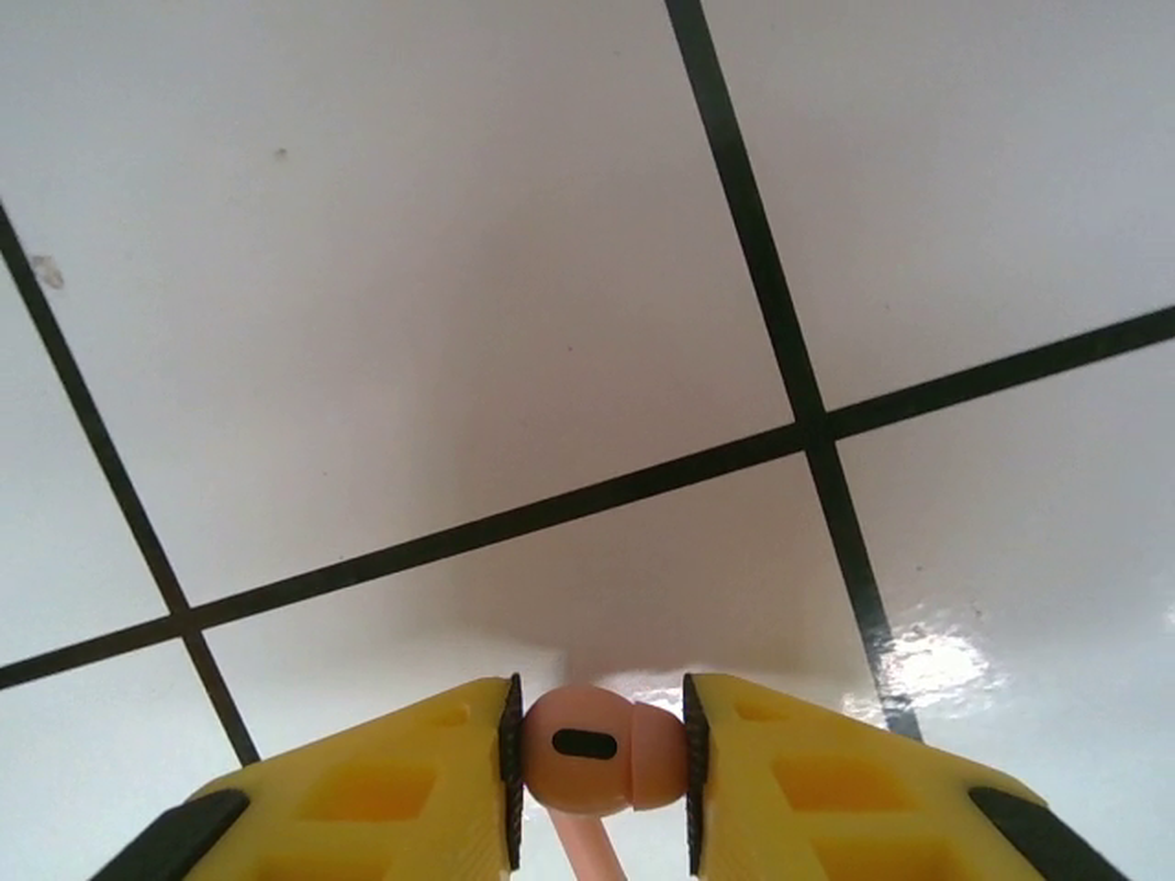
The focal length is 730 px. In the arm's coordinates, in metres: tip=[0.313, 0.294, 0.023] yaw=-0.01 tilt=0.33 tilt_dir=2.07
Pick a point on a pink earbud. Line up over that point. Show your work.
Pink earbud: at (623, 757)
Where the gripper would land: (603, 715)
Gap right in the image ≈ 0.002 m
Gap up in the image ≈ -0.004 m
Image right, in the arm's axes = (cos(yaw), sin(yaw)) = (cos(-0.01), sin(-0.01)) = (1.000, -0.010)
Image up, in the arm's axes = (-sin(yaw), cos(yaw)) = (0.010, 1.000)
Move = gap right × image right + gap up × image up = 0.002 × (1.000, -0.010) + (-0.004) × (0.010, 1.000) = (0.002, -0.004) m
Target = tip + move = (0.313, 0.294) + (0.002, -0.004) = (0.315, 0.290) m
Length of the move = √(0.002² + (-0.004)²) = 0.004 m
Lined up before moving (within 0.02 m)? 0.004 < 0.02, so yes
